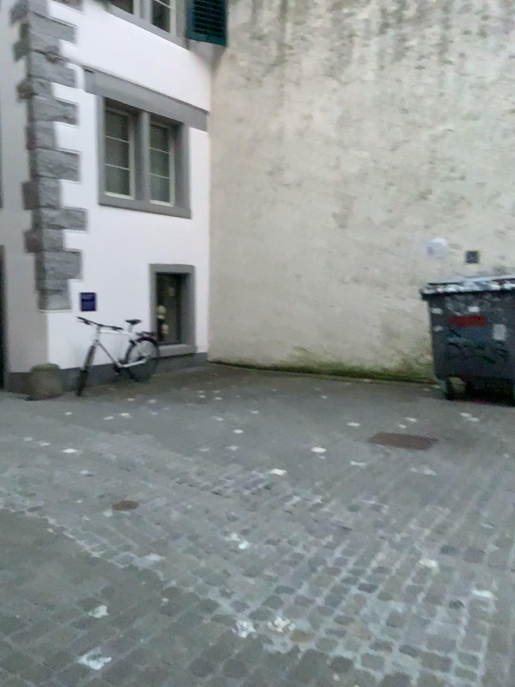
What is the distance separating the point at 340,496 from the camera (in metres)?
3.79

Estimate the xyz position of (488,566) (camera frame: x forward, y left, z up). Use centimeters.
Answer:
(284, -115, -114)

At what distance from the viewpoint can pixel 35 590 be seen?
2.57 meters

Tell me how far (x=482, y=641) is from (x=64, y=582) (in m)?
1.82

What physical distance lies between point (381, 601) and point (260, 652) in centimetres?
65

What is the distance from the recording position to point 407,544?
307 centimetres

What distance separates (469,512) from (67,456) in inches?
127

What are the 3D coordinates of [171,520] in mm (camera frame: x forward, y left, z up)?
(3426, 507, -1105)

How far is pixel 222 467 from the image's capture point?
14.8 feet

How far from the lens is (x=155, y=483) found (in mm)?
4145

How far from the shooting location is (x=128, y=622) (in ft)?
7.60

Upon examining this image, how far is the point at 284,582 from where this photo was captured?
267 centimetres

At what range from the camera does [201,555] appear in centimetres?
295

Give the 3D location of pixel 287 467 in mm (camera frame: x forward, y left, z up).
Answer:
(4453, -238, -1019)

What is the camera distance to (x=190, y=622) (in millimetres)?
2324
